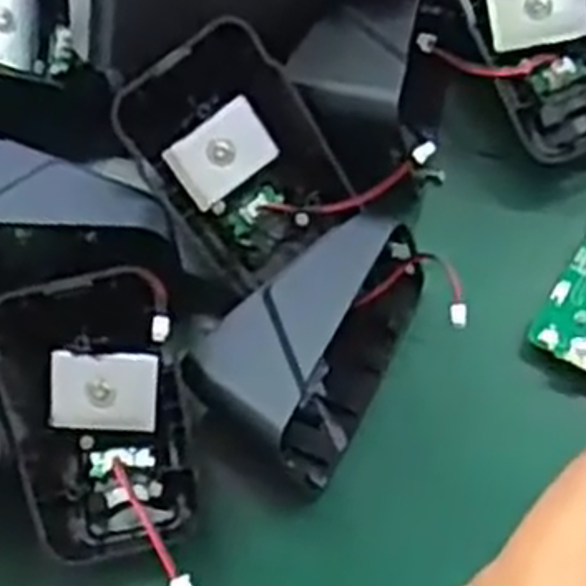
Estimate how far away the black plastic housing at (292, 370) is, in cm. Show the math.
Edge pixels: (411, 235), (235, 423)
Physical span ~ 6.6 cm
Apparent span = sqrt((411 - 235)**2 + (423 - 235)**2) = 258 px
Focal length ~ 1160 px
Distance from the camera = focal length * physical span / apparent span = 1160 * 6.6 / 258 = 29.7 cm
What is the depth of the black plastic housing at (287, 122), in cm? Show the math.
Edge pixels: (165, 54), (305, 245)
Physical span ~ 6.3 cm
Apparent span = sqrt((305 - 165)**2 + (245 - 54)**2) = 237 px
Distance from the camera = focal length * physical span / apparent span = 1160 * 6.3 / 237 = 30.8 cm
